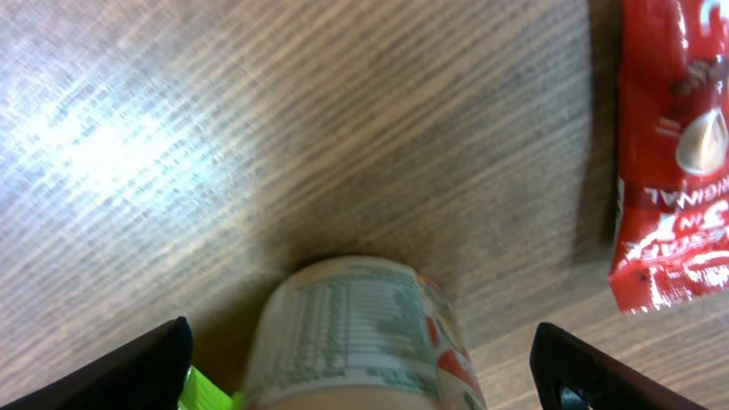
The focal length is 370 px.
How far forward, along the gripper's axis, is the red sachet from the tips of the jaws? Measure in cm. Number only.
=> 1.5
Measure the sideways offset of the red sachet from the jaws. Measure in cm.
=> 8.5 right
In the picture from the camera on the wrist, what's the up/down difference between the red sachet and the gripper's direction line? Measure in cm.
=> 2.0 up
